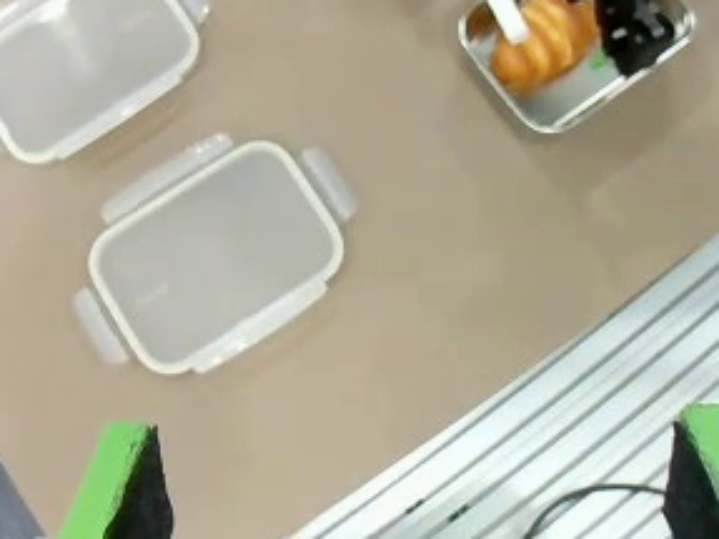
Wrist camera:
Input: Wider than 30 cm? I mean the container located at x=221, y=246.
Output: Nope
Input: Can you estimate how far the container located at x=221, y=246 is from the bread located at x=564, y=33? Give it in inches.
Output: 12.4 in
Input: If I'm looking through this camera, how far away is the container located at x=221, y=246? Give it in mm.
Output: 713 mm
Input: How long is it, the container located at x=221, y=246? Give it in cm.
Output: 24.0 cm
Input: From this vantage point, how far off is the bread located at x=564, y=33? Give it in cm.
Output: 66.1 cm
